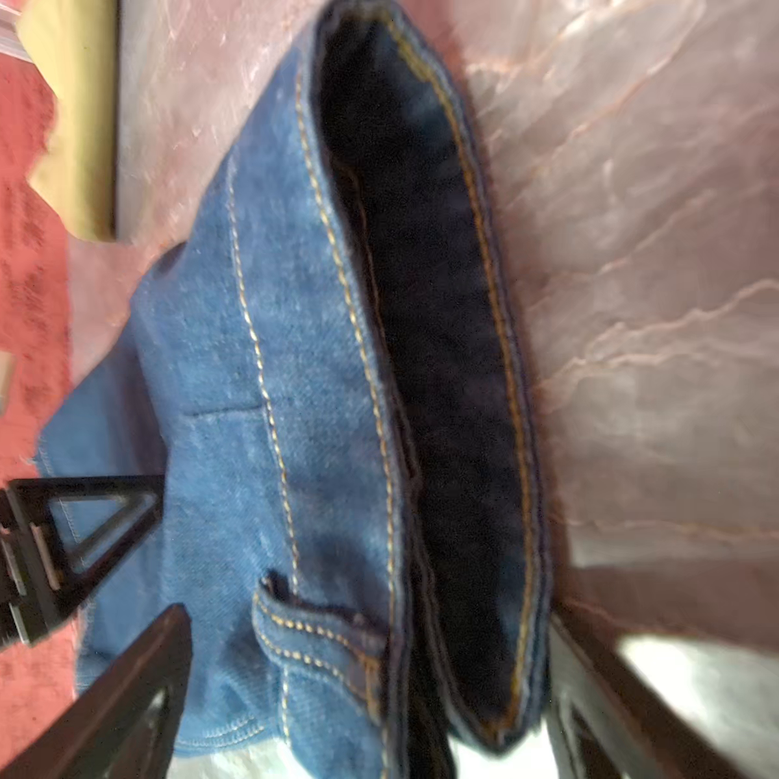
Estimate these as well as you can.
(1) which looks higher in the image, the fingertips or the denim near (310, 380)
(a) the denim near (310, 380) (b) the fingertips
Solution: (a) the denim near (310, 380)
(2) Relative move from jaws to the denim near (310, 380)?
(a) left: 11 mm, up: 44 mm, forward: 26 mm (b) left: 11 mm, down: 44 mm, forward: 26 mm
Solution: (a) left: 11 mm, up: 44 mm, forward: 26 mm
